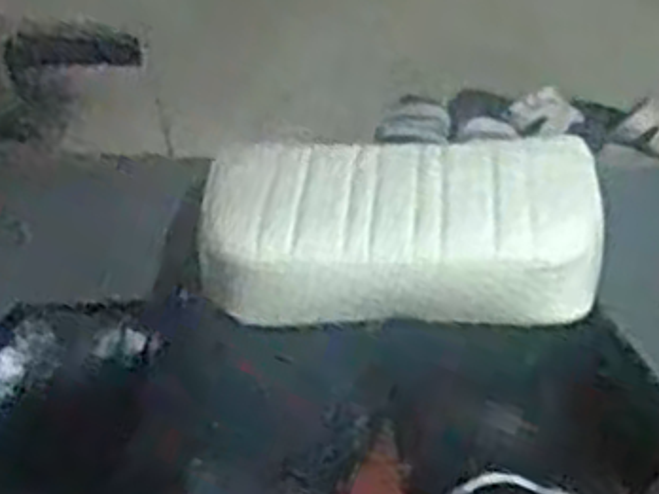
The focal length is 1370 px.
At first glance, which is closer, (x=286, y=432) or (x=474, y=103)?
(x=286, y=432)

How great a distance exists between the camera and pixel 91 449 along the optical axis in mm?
1303

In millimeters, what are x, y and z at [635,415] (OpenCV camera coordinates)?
(303, 169, 1403)

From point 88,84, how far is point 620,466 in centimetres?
117.8

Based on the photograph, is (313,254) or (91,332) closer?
(91,332)

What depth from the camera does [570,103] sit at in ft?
7.80

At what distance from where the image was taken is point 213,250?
1.55 m

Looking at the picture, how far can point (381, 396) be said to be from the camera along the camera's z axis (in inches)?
56.16

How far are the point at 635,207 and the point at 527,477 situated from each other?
25.69 inches

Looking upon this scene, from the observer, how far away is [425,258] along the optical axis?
58.36 inches

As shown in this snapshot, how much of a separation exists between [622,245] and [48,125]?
90.9 cm

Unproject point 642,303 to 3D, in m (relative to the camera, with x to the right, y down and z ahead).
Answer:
(0.391, 0.072, 1.777)

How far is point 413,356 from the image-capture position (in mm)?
1448

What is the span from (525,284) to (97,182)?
586mm

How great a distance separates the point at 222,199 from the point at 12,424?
459mm

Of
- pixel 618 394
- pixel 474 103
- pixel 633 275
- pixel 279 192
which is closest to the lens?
pixel 618 394

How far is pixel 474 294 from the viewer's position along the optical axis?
1.47 meters

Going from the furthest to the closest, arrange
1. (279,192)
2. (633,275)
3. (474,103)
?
(474,103)
(633,275)
(279,192)

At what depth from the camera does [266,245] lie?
1.51 meters

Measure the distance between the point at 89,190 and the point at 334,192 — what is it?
1.164 ft

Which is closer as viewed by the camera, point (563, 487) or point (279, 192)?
point (563, 487)

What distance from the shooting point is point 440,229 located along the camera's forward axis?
4.962ft

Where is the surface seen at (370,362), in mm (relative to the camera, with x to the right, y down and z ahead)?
(42, 121, 1449)
